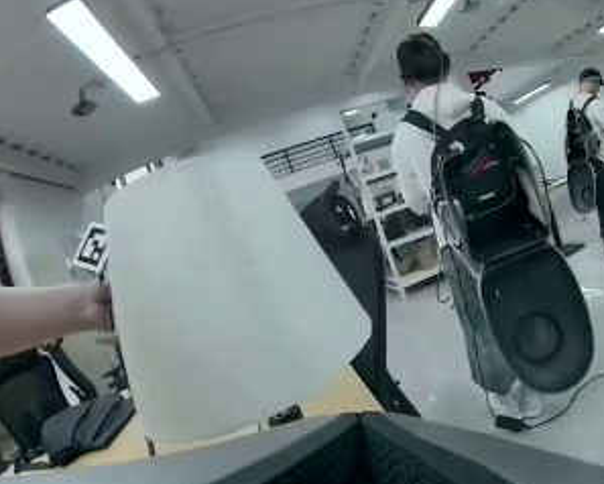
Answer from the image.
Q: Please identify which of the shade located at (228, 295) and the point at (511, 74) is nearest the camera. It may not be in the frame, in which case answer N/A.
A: In this photo, of the shade located at (228, 295) and the point at (511, 74), the one closer to the camera is the shade located at (228, 295).
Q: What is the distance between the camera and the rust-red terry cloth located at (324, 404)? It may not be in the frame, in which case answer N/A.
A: N/A
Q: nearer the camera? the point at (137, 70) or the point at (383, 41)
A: From the camera's viewpoint, the closer of the point at (137, 70) and the point at (383, 41) is the point at (137, 70).
